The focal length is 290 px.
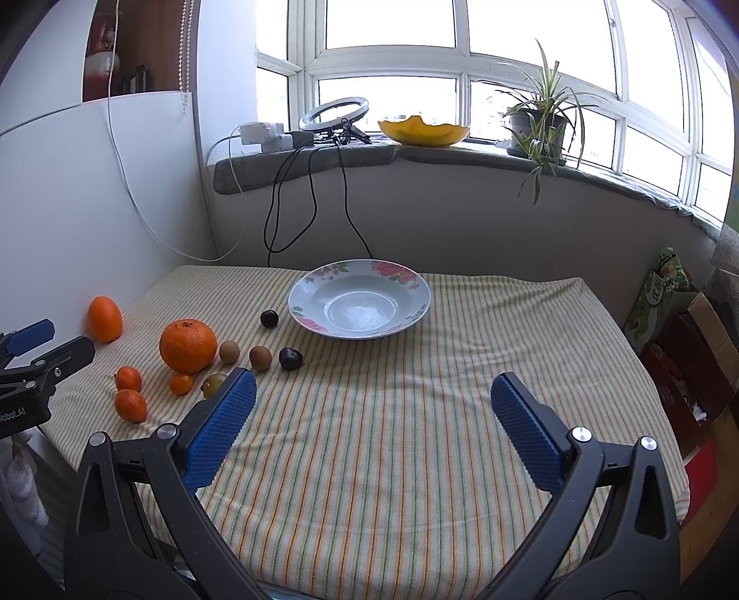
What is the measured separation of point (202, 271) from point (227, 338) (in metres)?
0.236

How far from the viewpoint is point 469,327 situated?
1.123ft

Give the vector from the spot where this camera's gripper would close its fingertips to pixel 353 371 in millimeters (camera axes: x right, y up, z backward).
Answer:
(-21, -47, -161)

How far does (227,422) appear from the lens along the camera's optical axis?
0.078 m

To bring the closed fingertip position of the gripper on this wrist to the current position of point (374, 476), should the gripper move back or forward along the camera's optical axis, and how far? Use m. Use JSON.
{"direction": "forward", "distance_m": 0.059}

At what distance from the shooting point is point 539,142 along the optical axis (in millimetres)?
351

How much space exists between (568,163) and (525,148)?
0.683 feet

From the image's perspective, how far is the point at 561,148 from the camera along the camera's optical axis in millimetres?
352

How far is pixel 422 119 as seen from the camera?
1.449 ft

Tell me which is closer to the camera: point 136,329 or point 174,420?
point 174,420

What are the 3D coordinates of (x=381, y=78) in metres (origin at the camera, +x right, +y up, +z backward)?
(0.043, 0.959, -1.012)

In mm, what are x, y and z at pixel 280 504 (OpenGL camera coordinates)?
(-70, -162, -164)

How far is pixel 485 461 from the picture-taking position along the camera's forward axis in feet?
0.627

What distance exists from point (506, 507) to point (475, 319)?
0.798 feet

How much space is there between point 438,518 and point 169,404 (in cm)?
28.3

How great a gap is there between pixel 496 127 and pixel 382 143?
87.4cm

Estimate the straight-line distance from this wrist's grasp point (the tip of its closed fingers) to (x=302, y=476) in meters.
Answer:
0.136

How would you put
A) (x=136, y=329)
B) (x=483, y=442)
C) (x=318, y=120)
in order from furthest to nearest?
1. (x=318, y=120)
2. (x=136, y=329)
3. (x=483, y=442)

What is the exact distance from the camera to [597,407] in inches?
8.34

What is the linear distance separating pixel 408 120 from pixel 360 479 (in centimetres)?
53.2

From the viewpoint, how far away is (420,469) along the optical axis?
192mm

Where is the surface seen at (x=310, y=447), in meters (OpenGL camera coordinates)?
(-0.052, -0.131, -0.210)

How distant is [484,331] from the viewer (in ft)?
1.105

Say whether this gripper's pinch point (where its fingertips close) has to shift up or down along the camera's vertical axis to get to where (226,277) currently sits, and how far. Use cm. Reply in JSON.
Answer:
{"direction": "up", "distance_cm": 6.3}

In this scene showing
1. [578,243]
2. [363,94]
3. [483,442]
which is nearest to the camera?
[483,442]

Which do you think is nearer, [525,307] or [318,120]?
[525,307]

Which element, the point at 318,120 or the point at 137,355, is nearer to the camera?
the point at 137,355
